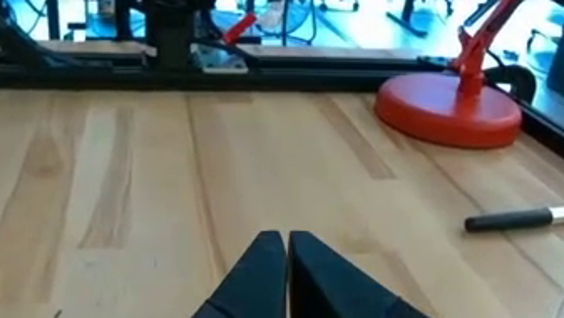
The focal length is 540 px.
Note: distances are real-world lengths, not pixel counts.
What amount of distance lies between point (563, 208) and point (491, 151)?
11.9 centimetres

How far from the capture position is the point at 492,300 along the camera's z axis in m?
0.34

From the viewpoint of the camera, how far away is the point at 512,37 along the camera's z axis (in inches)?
166.53

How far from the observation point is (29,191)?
388 millimetres

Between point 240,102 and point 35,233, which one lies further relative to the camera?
point 240,102

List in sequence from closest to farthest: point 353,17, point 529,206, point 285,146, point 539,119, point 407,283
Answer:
point 407,283 < point 529,206 < point 285,146 < point 539,119 < point 353,17

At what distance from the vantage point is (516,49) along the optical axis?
406.2 cm

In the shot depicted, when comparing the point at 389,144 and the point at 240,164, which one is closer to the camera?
the point at 240,164

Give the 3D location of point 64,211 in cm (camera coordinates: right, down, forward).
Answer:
(-15.3, 3.7, 37.2)

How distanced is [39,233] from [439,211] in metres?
0.29

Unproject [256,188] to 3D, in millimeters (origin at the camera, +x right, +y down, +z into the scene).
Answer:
(-21, 23, 429)

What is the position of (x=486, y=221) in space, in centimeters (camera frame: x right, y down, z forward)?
(14.7, 4.5, 40.5)

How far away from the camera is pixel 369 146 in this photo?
0.52m

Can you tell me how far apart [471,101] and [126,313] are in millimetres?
427

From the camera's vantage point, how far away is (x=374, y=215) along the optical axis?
41.2 centimetres

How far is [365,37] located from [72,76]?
374.4cm

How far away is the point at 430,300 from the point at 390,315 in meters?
0.28

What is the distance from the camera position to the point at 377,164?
1.597 feet

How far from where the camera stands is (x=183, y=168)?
44.4cm

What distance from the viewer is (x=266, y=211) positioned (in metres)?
0.40

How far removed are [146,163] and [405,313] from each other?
0.40 metres

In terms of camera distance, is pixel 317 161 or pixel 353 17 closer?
pixel 317 161

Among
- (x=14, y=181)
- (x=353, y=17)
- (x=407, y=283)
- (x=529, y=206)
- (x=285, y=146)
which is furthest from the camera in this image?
(x=353, y=17)
